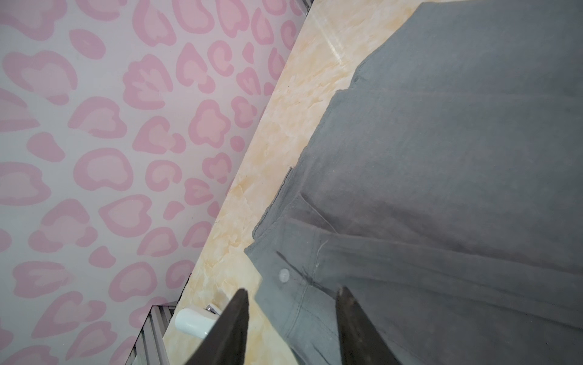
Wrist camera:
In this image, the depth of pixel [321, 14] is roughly 39.4cm.
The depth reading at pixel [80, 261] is 32.6cm.
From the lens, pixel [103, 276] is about 34.7cm away.
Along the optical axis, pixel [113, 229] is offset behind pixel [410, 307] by 20.8cm.
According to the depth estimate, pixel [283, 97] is 37.4cm from the camera.
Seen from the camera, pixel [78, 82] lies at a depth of 29.4cm.
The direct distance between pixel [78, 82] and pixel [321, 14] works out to 41.5cm.
